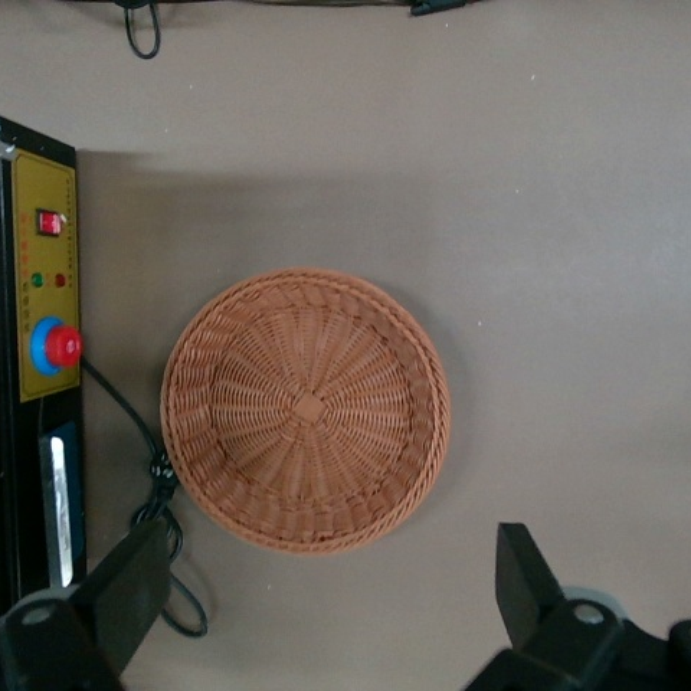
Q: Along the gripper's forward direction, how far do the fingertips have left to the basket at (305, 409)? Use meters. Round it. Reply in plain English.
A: 0.43 metres in the pointing direction.
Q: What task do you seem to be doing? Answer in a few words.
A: Possibly reaching for a woven basket.
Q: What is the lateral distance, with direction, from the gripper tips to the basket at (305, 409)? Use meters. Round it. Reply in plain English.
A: That's 0.06 metres left.
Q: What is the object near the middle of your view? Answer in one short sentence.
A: It is a round, brown woven basket.
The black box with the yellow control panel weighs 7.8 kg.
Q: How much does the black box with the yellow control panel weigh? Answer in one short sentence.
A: It weighs 7.8 kg.
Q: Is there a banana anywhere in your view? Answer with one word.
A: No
